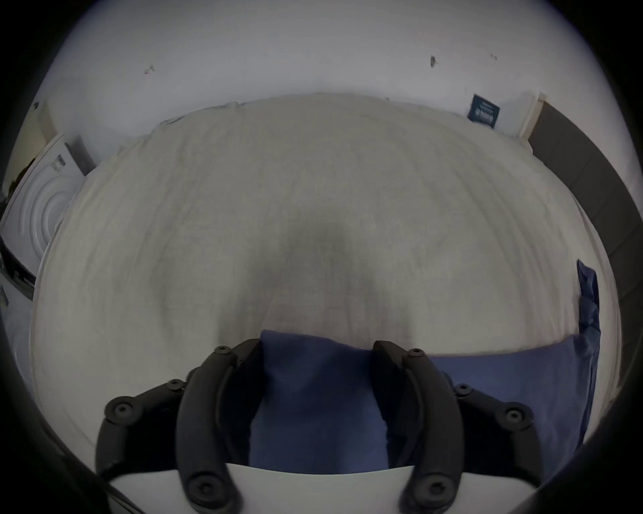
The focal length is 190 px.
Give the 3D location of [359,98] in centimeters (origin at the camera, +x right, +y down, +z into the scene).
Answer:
(10.3, -43.9, 39.6)

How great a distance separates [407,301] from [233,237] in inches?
5.69

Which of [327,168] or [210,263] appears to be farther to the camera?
[327,168]

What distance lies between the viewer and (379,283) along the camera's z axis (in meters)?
0.130

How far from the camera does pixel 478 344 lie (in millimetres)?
104

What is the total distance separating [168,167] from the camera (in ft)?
0.726

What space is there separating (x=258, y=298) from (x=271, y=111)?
0.395 meters

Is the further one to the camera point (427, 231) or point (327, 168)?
point (327, 168)

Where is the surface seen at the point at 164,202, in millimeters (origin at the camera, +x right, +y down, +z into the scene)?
(-192, -67, 175)

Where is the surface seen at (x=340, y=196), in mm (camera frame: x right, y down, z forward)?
(17, -57, 172)

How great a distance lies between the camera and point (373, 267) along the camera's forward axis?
0.136 m

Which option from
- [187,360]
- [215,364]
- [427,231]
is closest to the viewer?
[215,364]

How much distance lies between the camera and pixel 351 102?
1.193ft

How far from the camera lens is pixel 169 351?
9.9 cm

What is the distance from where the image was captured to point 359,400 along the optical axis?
0.094 metres

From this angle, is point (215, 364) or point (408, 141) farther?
point (408, 141)

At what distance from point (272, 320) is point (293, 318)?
0.014 m

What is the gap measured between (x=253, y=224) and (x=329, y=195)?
0.074 m

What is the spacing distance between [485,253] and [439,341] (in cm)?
10.9

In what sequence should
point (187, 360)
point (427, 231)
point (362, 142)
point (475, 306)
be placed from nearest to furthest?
point (187, 360), point (475, 306), point (427, 231), point (362, 142)

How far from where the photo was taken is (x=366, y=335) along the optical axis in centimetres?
11.2

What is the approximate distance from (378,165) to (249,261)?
0.180 metres

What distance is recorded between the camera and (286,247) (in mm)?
143
